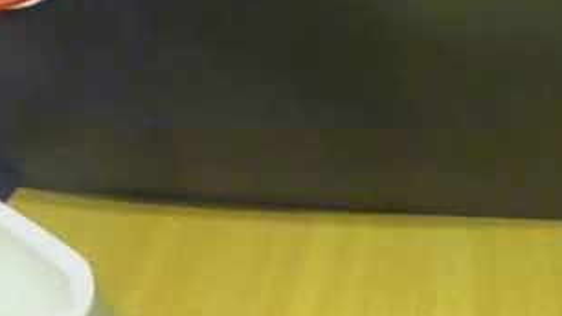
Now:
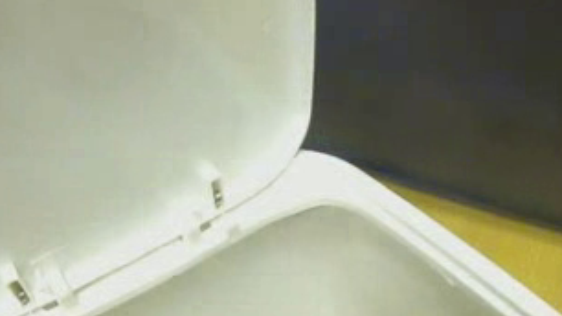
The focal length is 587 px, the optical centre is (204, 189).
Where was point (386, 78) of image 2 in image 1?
[54, 117]
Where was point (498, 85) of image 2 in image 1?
[145, 107]
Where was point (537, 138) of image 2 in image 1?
[192, 139]
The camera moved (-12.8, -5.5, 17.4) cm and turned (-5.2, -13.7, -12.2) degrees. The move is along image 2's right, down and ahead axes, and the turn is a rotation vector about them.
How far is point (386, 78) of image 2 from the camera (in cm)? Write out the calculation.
Match in image 1: (54, 117)
Lens distortion: too large to triangulate
Depth by eye ≈ 49.9 cm
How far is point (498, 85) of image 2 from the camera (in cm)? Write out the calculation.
Match in image 1: (145, 107)
Lens distortion: too large to triangulate
Depth by eye ≈ 43.2 cm
